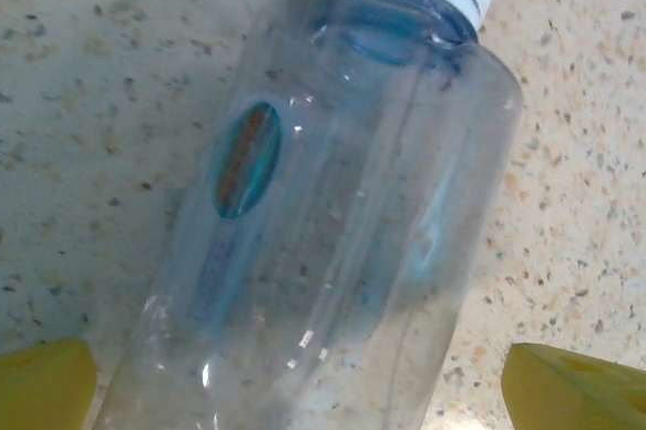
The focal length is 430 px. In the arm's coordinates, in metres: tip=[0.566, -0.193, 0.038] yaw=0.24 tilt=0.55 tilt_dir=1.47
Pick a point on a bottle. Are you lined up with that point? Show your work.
Bottle: at (289, 339)
Spot straight below the gripper: (282, 339)
Gap right in the picture ≈ 0.002 m
Gap up in the picture ≈ 0.000 m
Picture right, in the arm's axes = (cos(yaw), sin(yaw)) = (cos(0.24), sin(0.24)) = (0.971, 0.238)
Picture up, in the arm's axes = (-sin(yaw), cos(yaw)) = (-0.238, 0.971)
Move = gap right × picture right + gap up × picture up = 0.002 × (0.971, 0.238) + 0.000 × (-0.238, 0.971) = (0.002, 0.000) m
New position = tip + move = (0.566, -0.193) + (0.002, 0.000) = (0.568, -0.193) m
Distance to move = √(0.002² + 0.000²) = 0.002 m
Lined up (within 0.02 m)? 0.002 < 0.02, so yes
